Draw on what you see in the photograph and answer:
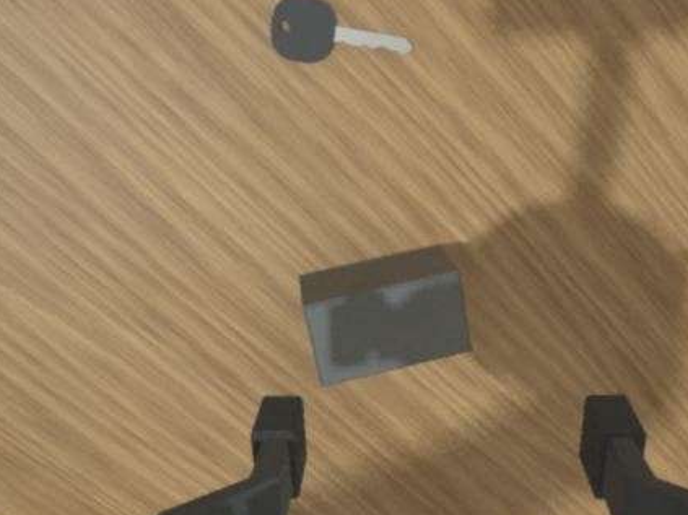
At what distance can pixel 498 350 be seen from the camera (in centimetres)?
29.3

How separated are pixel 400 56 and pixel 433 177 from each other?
49 millimetres

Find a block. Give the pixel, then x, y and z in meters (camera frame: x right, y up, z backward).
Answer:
(384, 314), at (0.015, -0.020, -0.244)

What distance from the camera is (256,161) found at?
26.0 cm

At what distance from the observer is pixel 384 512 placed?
31.1cm

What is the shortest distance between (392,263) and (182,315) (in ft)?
0.283

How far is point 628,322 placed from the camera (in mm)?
296

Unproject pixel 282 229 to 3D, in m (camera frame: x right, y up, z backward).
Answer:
(-0.024, 0.011, -0.268)

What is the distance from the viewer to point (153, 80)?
0.248 meters

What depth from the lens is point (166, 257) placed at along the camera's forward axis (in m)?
0.267

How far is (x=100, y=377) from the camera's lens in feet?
0.915

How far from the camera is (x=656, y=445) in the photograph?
0.316 m

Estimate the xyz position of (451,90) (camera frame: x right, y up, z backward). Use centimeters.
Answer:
(4.2, 6.5, -25.9)

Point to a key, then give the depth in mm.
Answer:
[319,31], 245 mm
